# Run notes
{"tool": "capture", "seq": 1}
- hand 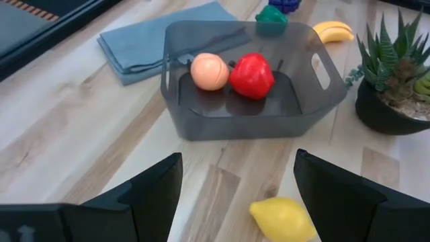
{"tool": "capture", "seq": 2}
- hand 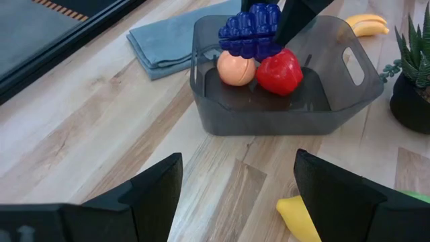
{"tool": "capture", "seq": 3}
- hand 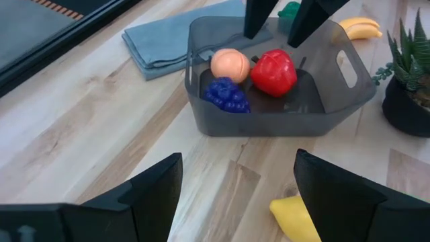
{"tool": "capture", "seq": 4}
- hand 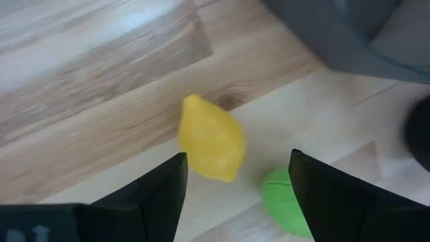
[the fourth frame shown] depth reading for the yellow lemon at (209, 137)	13cm
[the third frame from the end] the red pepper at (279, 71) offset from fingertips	right 7cm / up 2cm / forward 18cm
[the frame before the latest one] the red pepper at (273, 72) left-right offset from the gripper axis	right 6cm
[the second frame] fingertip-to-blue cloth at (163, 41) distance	31cm
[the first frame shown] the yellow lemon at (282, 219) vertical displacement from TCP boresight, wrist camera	down 9cm
